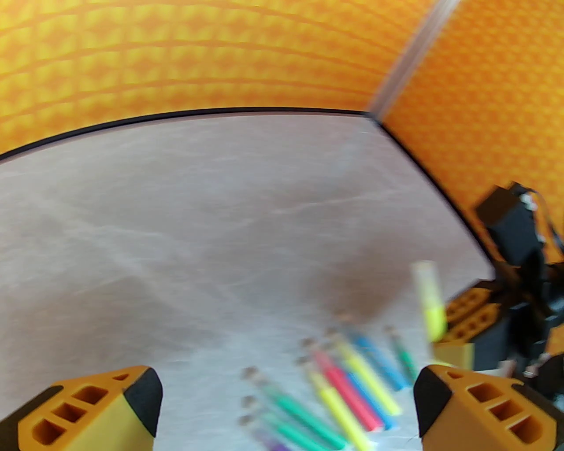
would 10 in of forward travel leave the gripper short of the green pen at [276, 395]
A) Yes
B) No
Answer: B
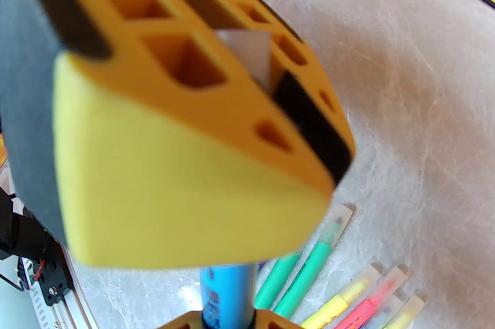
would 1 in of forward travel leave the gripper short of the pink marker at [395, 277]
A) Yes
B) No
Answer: A
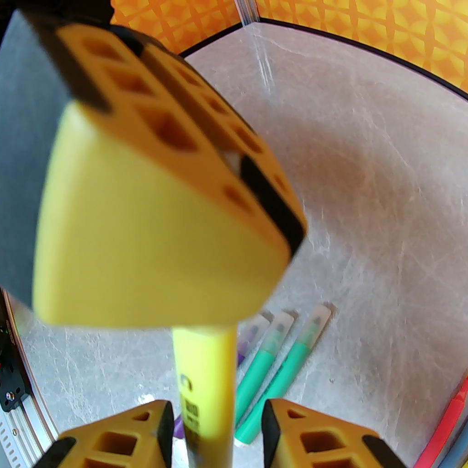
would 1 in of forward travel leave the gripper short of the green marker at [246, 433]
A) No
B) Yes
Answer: B
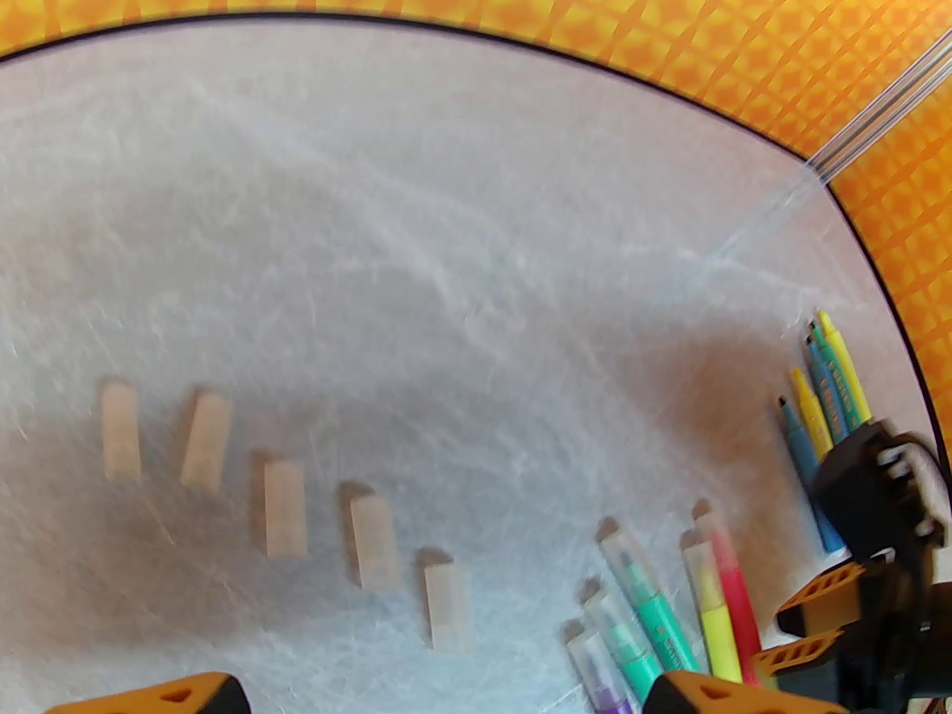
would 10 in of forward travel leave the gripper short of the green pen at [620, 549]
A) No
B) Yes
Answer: A
